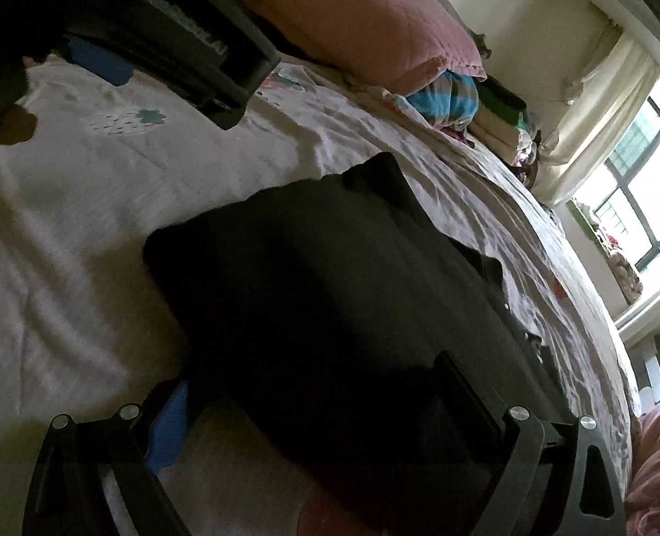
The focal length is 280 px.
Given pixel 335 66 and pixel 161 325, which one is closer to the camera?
pixel 161 325

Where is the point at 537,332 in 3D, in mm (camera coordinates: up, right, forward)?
(-80, 265, 282)

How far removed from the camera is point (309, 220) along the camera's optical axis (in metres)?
0.145

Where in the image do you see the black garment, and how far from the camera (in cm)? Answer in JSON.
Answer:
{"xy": [327, 287], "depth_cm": 12.1}

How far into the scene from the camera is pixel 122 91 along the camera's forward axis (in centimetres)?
18.4

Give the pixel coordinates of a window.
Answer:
(639,195)

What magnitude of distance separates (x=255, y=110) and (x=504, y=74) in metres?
2.730

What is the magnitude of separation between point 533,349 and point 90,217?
0.359 m

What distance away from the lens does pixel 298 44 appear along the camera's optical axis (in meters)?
0.450

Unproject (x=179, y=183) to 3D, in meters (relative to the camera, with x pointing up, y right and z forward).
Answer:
(0.054, -0.094, 0.153)

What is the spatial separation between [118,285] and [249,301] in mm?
62

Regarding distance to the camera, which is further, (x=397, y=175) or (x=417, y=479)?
(x=397, y=175)

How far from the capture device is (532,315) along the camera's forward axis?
300mm

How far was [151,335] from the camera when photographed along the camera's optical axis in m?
0.095

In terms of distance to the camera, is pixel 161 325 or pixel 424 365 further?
pixel 424 365

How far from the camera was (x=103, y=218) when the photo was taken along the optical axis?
0.109 metres

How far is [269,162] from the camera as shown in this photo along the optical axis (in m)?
0.212

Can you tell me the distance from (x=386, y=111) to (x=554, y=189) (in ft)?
7.217

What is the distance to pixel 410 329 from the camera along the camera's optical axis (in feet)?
0.440
